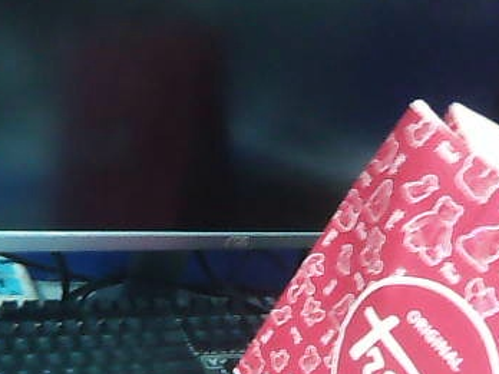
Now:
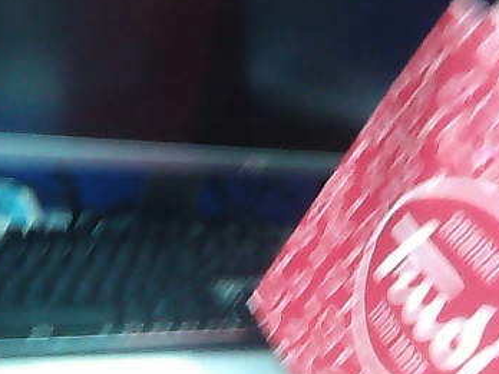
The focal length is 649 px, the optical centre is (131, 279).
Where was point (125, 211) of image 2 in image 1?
[114, 282]
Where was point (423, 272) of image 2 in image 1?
[389, 361]
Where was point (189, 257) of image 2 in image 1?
[176, 330]
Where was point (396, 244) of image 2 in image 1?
[364, 332]
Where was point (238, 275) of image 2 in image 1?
[222, 349]
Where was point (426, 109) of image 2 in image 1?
[388, 206]
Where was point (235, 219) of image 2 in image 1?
[220, 289]
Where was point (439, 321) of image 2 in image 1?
out of view
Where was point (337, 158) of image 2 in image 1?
[313, 239]
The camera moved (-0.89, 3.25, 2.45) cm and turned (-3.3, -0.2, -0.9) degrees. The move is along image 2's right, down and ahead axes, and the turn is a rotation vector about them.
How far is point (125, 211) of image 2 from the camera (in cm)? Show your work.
In image 1: (114, 282)
Lens distortion: small
Corrected for the turn = (114, 282) rotated by (3.3, 0.2, 0.9) degrees = (116, 244)
Shift in y = 244 - 211 = 33 px
Pixels from centre = 244 - 279 = -35 px
Depth = (focal length × move down - pixels from centre × move ahead) / shift = (649 × 3.25 - (-35) × 2.45) / 33 = (2109.25 - (-85.75)) / 33 = 2195 / 33 = 66.5 cm
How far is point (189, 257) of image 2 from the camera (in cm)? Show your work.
In image 1: (176, 330)
Lens distortion: small
Corrected for the turn = (176, 330) rotated by (3.3, 0.2, 0.9) degrees = (178, 293)
Shift in y = 293 - 257 = 36 px
Pixels from centre = 293 - 279 = 14 px
Depth = (focal length × move down - pixels from centre × move ahead) / shift = (649 × 3.25 - 14 × 2.45) / 36 = (2109.25 - 34.3) / 36 = 2074.95 / 36 = 57.6 cm
